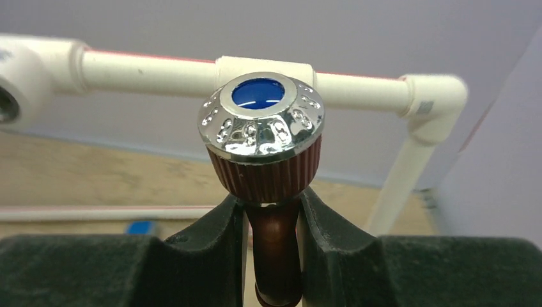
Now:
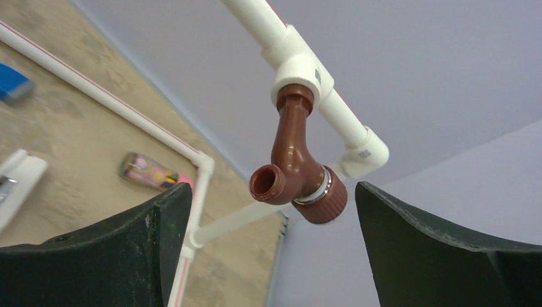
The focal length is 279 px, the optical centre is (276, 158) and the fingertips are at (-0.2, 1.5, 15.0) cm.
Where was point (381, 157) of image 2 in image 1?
[453, 93]
